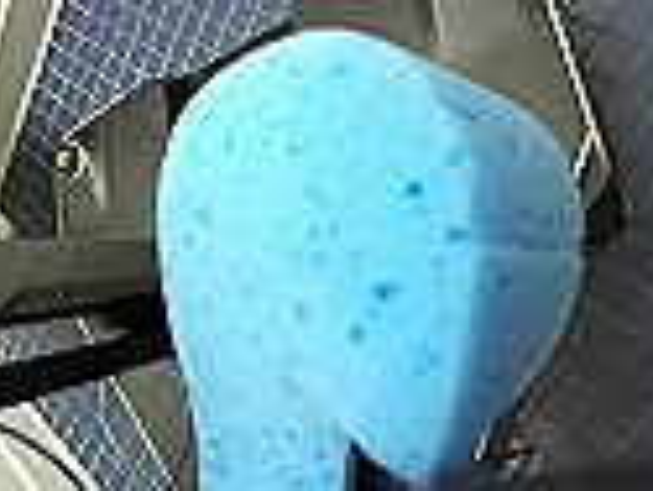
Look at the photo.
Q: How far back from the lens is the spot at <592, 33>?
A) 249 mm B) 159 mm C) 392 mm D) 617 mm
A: D)
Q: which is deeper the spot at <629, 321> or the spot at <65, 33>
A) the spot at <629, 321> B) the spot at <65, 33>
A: B)
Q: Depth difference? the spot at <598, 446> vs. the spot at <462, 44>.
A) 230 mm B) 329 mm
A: A)
